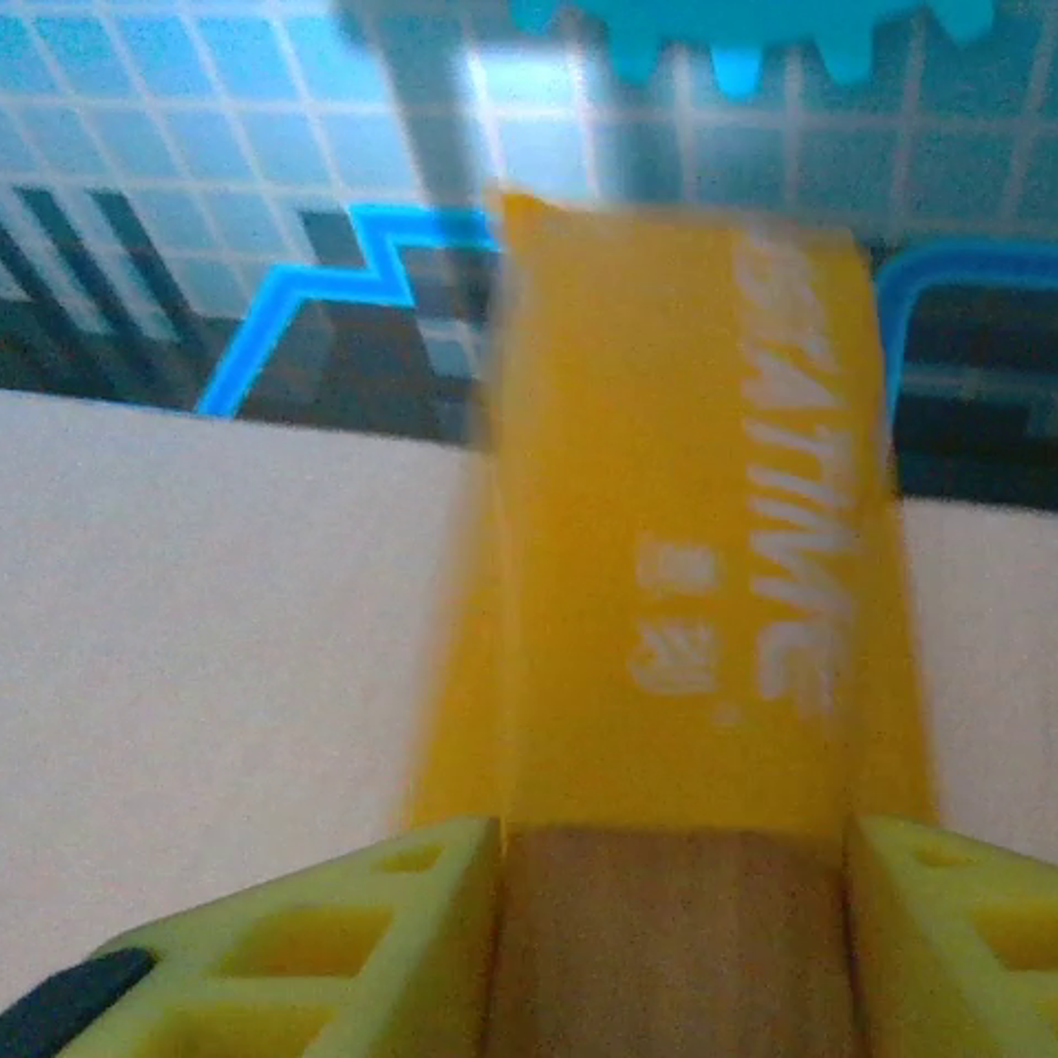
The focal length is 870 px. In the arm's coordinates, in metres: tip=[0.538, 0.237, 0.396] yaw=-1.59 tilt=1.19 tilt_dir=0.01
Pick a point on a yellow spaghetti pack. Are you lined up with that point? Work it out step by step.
Yellow spaghetti pack: pixel (691, 530)
Spot straight below the gripper: (675, 871)
Gap right in the picture ≈ 0.003 m
Gap up in the picture ≈ 0.047 m
Picture right, in the arm's axes = (cos(yaw), sin(yaw)) = (cos(-1.59), sin(-1.59)) = (-0.019, -1.000)
Picture up, in the arm's axes = (-sin(yaw), cos(yaw)) = (1.000, -0.019)
Move = gap right × picture right + gap up × picture up = 0.003 × (-0.019, -1.000) + 0.047 × (1.000, -0.019) = (0.047, -0.004) m
Target = tip + move = (0.538, 0.237) + (0.047, -0.004) = (0.585, 0.233) m
Length of the move = √(0.047² + (-0.004)²) = 0.047 m
Lined up (within 0.02 m)? 0.047 ≥ 0.02, so no
